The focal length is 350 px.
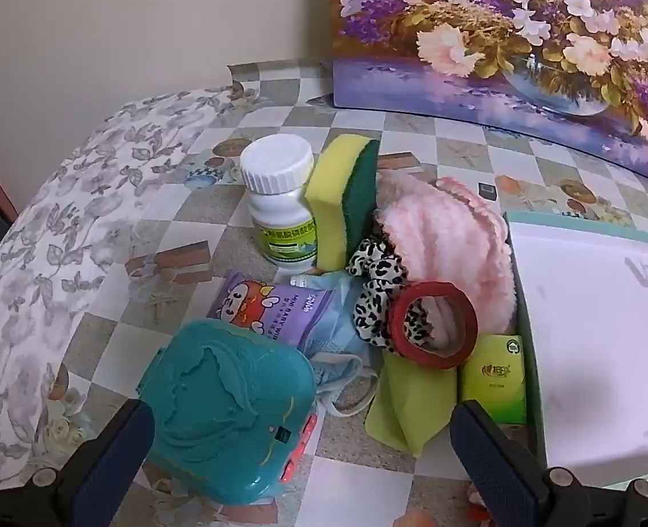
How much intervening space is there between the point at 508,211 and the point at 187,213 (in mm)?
315

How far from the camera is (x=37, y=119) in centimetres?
68.2

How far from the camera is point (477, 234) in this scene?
23.4 centimetres

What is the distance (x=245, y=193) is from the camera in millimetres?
362

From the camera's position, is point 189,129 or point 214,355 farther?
point 189,129

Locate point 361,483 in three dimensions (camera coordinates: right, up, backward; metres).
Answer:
(0.026, -0.137, -0.188)

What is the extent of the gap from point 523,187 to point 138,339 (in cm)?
41.7

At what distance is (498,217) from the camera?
0.247 m

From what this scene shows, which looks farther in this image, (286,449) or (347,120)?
(347,120)

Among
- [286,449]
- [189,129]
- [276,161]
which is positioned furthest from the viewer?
[189,129]

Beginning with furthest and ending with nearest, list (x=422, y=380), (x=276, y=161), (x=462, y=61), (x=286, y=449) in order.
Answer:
(x=462, y=61)
(x=276, y=161)
(x=422, y=380)
(x=286, y=449)

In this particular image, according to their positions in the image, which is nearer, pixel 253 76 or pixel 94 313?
pixel 94 313

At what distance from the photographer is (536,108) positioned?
377mm

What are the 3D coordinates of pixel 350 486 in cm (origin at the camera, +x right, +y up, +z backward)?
(1.9, -13.9, -18.7)

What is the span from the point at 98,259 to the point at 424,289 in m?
0.330

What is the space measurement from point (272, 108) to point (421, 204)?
334 millimetres

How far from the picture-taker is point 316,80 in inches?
19.07

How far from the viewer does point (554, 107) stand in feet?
1.201

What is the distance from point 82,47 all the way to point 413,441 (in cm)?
88.7

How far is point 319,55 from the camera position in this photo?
516mm

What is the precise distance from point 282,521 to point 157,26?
0.748 m

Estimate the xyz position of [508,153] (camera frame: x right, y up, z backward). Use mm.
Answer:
(228, 141, -377)

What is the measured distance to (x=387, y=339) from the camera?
0.215m
